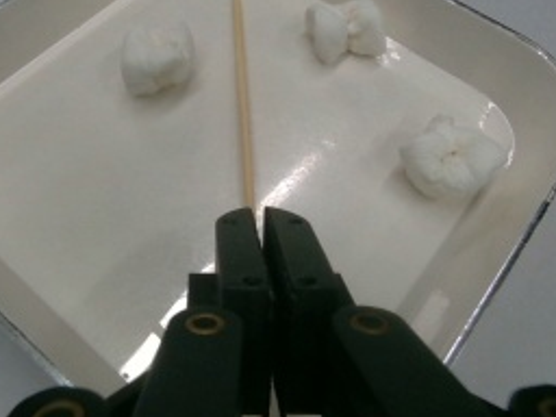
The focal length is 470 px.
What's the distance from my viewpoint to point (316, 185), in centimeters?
13.5 centimeters
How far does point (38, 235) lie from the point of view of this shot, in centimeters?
11.6 centimeters
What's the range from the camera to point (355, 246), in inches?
5.1 inches
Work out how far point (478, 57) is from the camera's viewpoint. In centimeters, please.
15.5 centimeters
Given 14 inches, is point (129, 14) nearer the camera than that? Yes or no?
yes
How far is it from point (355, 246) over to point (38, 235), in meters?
0.084 meters
